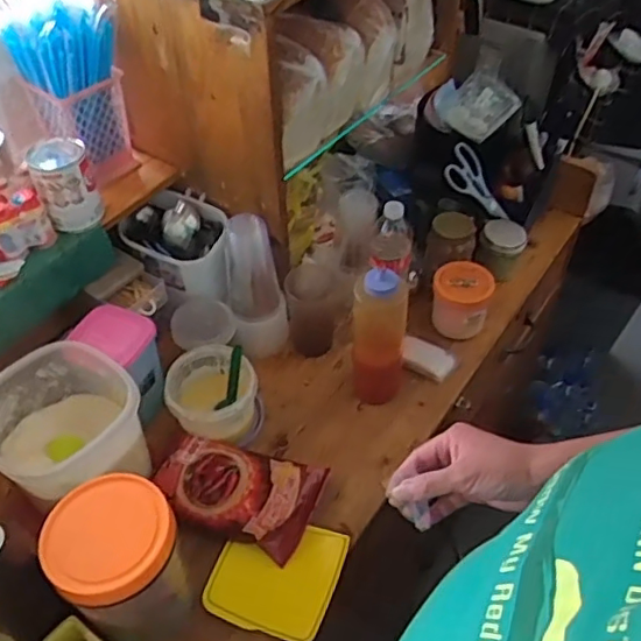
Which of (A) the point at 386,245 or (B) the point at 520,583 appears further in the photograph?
(A) the point at 386,245

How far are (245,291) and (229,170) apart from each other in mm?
172

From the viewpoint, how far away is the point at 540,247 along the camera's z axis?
45.21 inches

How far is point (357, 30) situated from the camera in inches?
35.44

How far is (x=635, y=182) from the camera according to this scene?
1502mm

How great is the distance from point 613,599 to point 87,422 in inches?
26.71

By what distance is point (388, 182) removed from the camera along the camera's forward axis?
47.78 inches

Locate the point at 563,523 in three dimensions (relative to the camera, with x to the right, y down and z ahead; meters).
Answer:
(0.134, 0.112, 0.366)

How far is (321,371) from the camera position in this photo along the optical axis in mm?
1000

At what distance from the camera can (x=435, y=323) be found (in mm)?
1027

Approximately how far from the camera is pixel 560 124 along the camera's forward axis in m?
1.15

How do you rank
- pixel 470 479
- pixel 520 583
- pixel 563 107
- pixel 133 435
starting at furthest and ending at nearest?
pixel 563 107 → pixel 133 435 → pixel 470 479 → pixel 520 583

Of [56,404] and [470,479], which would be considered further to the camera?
[56,404]

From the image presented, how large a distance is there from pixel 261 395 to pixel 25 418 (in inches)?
12.19

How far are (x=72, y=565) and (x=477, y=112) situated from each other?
0.89 meters

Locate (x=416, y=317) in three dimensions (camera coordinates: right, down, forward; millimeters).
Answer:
(154, -5, 1064)

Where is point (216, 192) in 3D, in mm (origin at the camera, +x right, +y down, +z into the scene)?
(-153, -187, 970)

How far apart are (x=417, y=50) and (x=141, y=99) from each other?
0.42 m

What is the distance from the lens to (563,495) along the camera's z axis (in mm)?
385

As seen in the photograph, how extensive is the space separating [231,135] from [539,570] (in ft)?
2.22

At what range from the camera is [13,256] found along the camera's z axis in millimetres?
834

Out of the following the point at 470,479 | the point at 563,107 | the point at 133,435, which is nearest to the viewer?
the point at 470,479

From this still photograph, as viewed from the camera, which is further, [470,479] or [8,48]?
[8,48]
